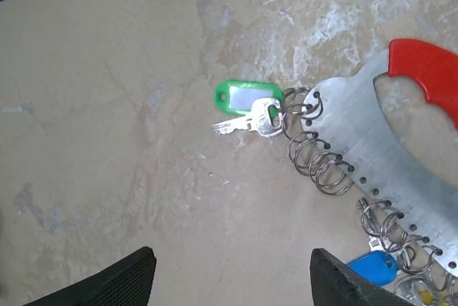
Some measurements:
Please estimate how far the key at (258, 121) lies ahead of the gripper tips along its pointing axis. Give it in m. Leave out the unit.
0.112
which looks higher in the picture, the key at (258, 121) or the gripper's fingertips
the key at (258, 121)
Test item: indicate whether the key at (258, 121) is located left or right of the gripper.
right
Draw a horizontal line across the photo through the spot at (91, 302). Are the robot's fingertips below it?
no
